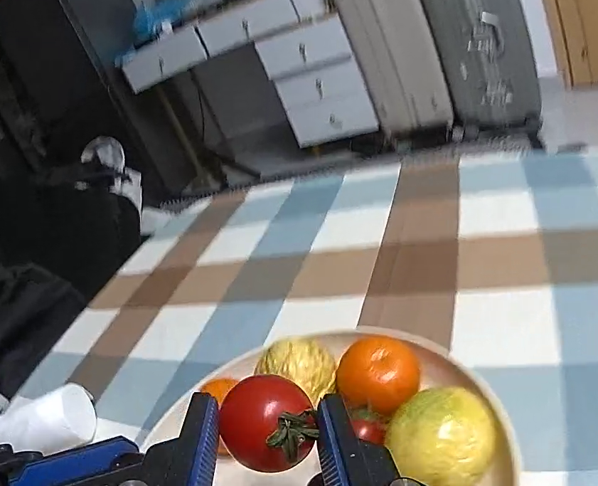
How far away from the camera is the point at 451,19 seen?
162.9 cm

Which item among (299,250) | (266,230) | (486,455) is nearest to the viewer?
(486,455)

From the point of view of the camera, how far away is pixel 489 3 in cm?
153.6

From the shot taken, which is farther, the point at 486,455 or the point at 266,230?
the point at 266,230

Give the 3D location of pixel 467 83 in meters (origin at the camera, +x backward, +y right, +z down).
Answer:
(-1.759, 0.752, -0.725)

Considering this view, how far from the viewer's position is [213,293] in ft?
1.327

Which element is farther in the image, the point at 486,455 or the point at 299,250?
the point at 299,250

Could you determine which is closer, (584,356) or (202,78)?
(584,356)

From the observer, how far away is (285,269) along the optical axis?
39.6 cm

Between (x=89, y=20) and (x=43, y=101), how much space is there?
0.566 meters

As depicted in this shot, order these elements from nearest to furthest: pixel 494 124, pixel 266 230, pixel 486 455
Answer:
pixel 486 455
pixel 266 230
pixel 494 124

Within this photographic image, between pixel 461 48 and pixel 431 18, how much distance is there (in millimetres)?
178

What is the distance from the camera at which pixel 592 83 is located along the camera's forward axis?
6.665 ft

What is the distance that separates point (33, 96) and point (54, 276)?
207.4 centimetres

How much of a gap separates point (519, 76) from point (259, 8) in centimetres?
116.3

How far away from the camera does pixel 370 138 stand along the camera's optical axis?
2073 millimetres

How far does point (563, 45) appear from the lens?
6.455ft

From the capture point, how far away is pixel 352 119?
201.7 centimetres

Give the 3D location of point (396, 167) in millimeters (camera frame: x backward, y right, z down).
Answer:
(-497, 113, -89)

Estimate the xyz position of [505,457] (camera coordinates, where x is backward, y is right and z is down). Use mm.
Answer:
(-158, 92, 89)

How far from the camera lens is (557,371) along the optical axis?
0.208 meters

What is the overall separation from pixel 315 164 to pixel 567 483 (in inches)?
79.21

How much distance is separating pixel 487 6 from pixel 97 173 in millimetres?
1649
